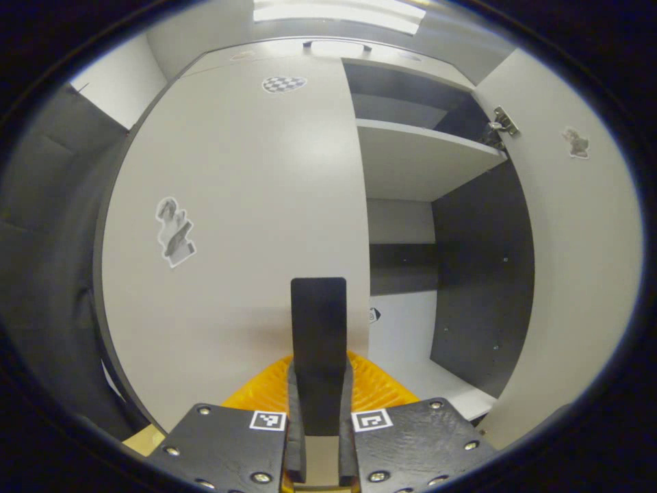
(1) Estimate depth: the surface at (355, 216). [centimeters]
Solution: 15.0 centimeters
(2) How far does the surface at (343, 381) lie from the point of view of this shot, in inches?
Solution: 3.6 inches
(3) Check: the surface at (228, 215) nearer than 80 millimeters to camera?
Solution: no
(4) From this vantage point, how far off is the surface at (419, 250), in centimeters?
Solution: 50.1 centimeters
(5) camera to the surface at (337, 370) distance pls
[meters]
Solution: 0.097 meters
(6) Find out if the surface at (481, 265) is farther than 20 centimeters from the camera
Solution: yes
